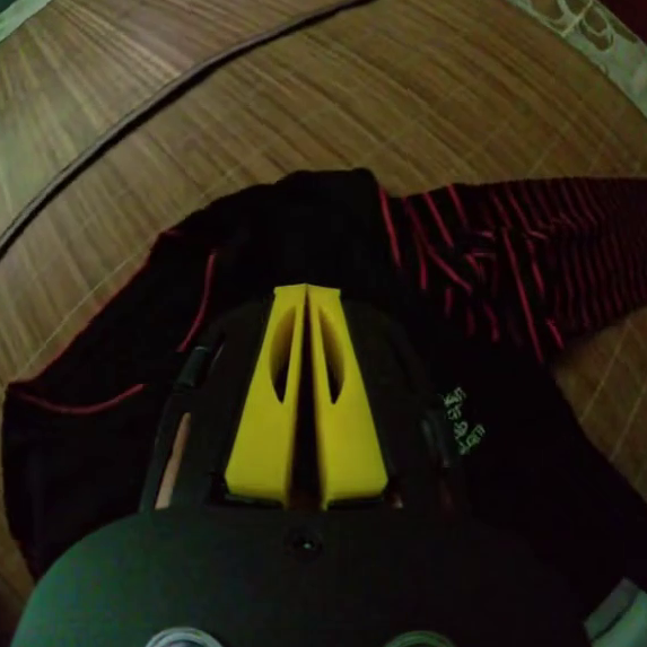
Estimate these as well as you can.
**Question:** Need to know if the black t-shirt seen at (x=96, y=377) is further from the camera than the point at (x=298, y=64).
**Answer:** no

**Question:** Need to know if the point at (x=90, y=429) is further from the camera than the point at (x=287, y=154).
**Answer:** no

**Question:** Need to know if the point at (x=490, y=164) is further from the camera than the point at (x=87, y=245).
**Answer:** yes

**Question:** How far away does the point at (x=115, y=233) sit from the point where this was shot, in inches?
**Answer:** 10.9 inches

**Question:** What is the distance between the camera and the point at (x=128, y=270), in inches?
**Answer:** 10.7 inches

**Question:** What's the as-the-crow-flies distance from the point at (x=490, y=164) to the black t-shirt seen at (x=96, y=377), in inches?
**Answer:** 19.0 inches

